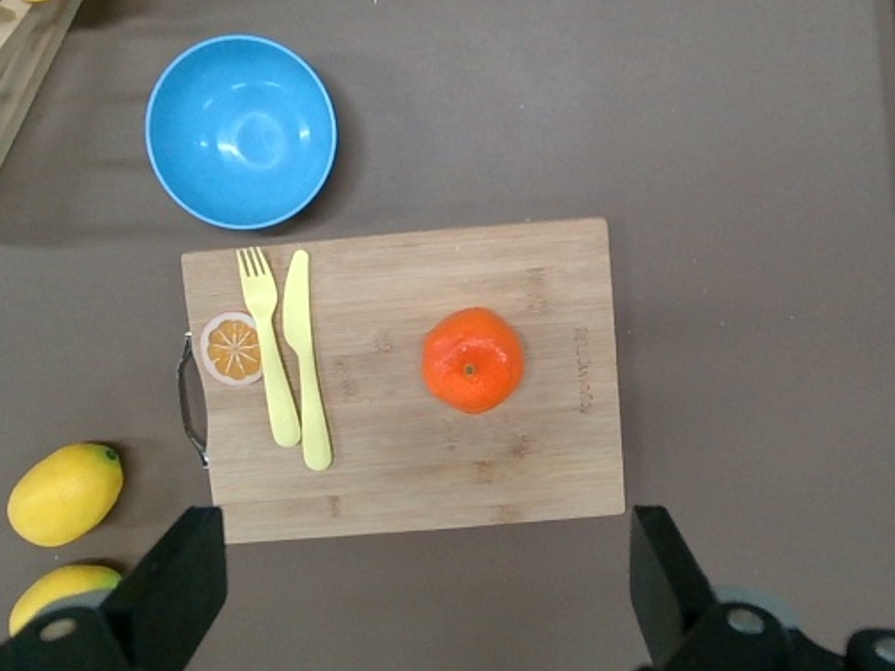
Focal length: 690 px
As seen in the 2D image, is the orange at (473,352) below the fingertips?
No.
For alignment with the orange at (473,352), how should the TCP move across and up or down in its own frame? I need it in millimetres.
10 mm to the right; 28 mm down.
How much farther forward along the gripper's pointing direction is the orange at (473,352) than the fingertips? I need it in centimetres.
Roughly 31.3 cm.
